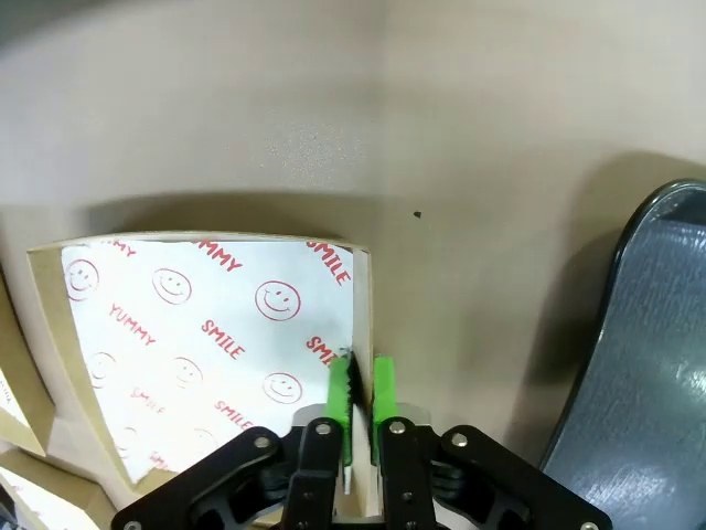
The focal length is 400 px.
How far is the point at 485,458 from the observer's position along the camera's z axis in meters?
0.092

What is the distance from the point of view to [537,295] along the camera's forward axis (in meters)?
0.141

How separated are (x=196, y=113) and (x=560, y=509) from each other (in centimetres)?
15.7

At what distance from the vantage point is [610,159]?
0.118m

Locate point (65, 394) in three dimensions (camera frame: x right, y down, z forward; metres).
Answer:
(-0.175, 0.072, 0.190)

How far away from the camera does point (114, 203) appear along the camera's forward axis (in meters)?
0.139

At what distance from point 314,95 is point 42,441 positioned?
9.82 inches

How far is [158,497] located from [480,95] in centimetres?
14.5

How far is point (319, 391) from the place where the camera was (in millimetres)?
164

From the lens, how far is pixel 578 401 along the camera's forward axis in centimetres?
15.6

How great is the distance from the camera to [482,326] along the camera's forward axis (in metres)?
0.148

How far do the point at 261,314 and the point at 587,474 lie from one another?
7.59 inches

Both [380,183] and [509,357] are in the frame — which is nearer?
[380,183]

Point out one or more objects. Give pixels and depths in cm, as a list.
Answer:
- box wall (364, 298): 13.4 cm

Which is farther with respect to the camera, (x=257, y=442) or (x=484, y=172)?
(x=484, y=172)

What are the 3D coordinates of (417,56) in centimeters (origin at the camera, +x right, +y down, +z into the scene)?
(2.0, -6.9, 11.2)

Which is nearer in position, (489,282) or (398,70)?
(398,70)

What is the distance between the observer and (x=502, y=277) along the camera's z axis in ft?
0.457
